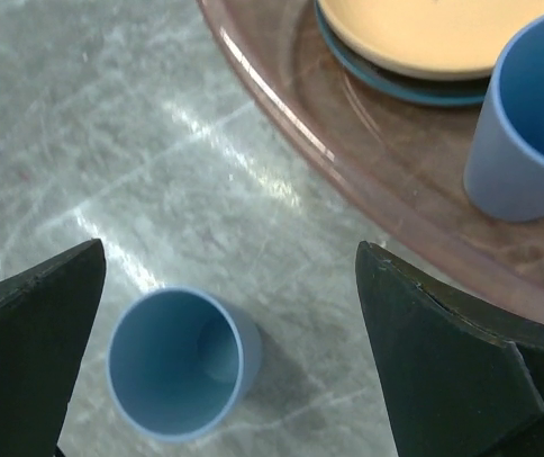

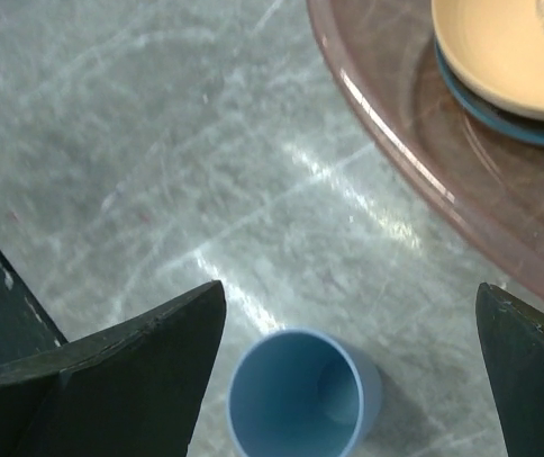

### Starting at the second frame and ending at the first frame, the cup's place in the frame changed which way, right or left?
left

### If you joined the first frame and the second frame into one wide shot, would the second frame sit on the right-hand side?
no

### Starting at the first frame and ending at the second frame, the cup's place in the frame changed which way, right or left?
right

